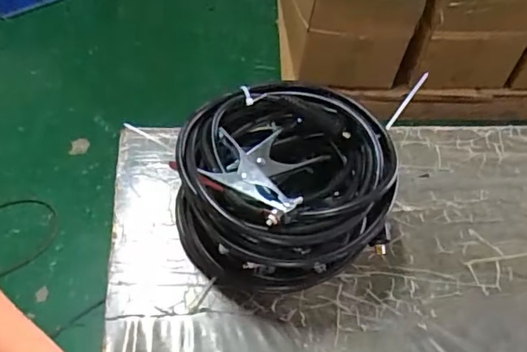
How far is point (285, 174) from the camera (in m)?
0.475
